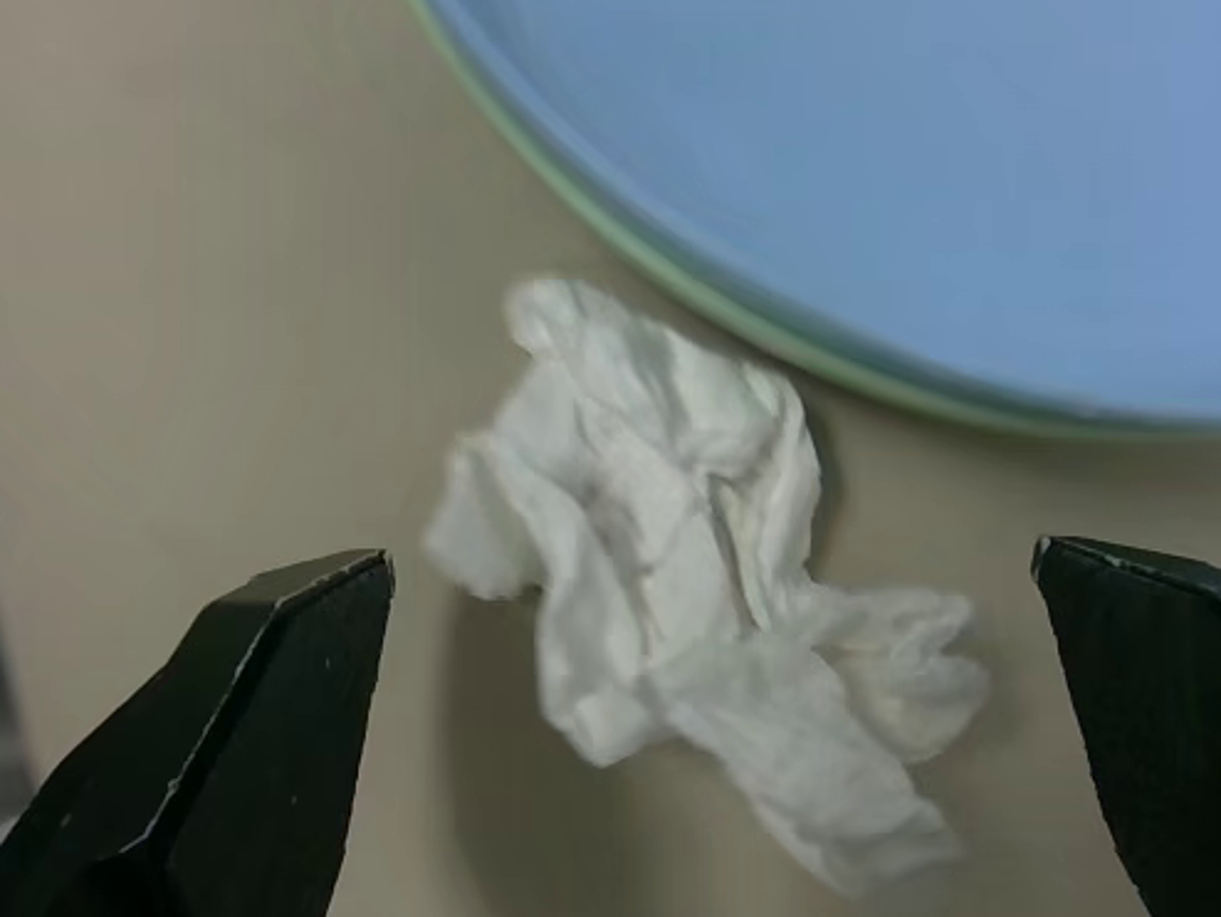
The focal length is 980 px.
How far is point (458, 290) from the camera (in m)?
0.123
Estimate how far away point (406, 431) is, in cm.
11.8
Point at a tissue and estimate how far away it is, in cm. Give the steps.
Location: (643, 483)
Endpoints: (454, 449), (969, 717)
Apparent size = sqrt((969 - 454)^2 + (717 - 449)^2) = 581 px
True size: about 6.2 cm
Distance from the camera = focal length * true size / apparent size = 980 * 6.2 / 581 = 10.5 cm
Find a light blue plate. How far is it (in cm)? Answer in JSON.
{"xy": [806, 58], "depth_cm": 12.6}
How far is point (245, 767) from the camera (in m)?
0.066
